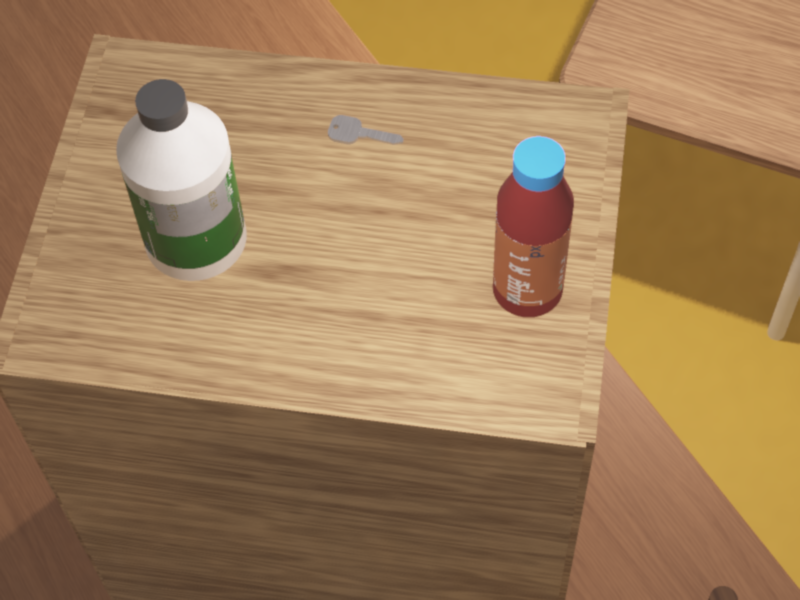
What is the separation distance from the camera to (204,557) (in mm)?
1231

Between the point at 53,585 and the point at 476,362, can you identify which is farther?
the point at 53,585

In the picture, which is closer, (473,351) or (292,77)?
(473,351)

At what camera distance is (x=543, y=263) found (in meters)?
0.95

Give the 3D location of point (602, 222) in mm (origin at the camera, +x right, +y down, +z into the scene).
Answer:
(137, -52, 1041)

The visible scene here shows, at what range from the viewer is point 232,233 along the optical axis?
3.304 feet

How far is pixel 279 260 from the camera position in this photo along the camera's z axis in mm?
1032

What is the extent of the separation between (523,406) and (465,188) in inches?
6.75

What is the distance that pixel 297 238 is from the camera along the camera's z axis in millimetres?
1041

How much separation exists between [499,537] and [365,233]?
0.24 m

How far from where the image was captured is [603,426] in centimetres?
158.1

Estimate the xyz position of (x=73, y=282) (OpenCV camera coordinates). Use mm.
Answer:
(-218, -12, 1028)

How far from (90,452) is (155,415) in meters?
0.10

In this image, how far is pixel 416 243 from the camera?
3.401 ft

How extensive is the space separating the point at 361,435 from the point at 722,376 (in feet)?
5.16

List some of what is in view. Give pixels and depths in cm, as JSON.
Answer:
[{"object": "bottle", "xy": [532, 230], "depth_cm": 91.7}]

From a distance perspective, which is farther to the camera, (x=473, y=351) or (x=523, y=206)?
(x=473, y=351)

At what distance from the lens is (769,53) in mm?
2215
